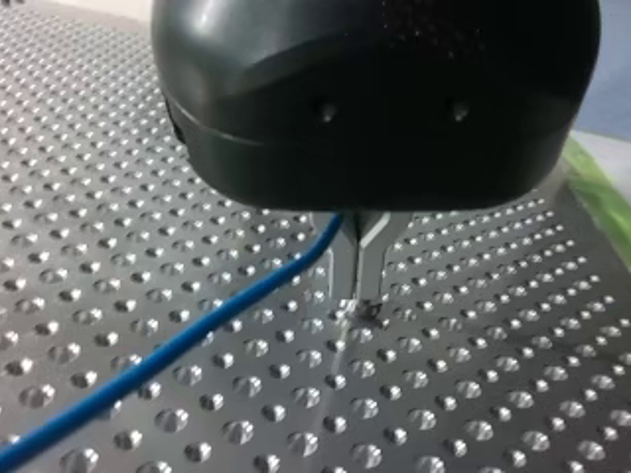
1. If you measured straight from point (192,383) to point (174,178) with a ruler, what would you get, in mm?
About 157 mm apart.
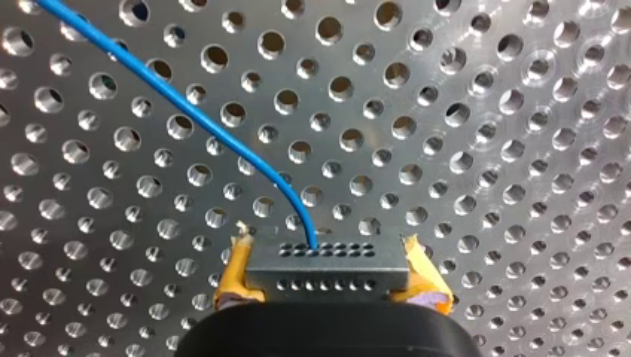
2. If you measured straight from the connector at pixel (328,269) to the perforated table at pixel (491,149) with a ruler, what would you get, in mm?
About 100 mm apart.
